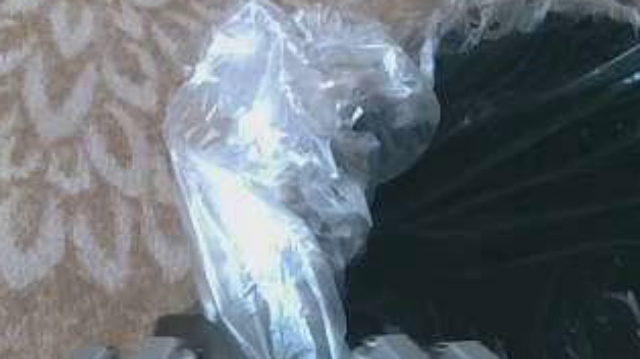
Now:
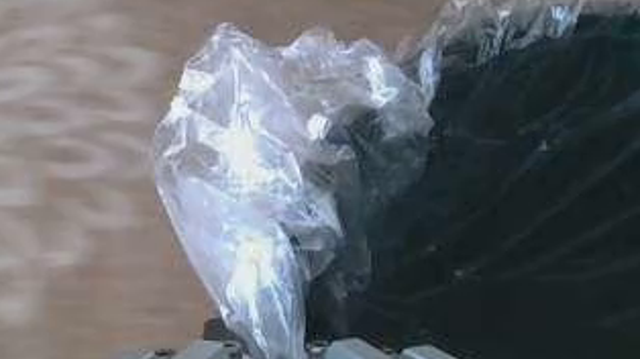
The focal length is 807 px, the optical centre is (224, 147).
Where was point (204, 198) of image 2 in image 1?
moved
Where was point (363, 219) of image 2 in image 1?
moved
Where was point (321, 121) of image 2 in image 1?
moved
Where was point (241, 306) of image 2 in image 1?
moved
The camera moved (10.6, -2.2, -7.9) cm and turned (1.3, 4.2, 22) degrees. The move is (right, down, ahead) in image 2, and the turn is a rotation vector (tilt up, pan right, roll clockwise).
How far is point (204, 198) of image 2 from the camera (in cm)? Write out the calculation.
Match in image 1: it moved, so can't triangulate
Depth by eye ≈ 18.8 cm
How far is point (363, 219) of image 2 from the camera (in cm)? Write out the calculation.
Match in image 1: it moved, so can't triangulate
Depth by eye ≈ 20.1 cm
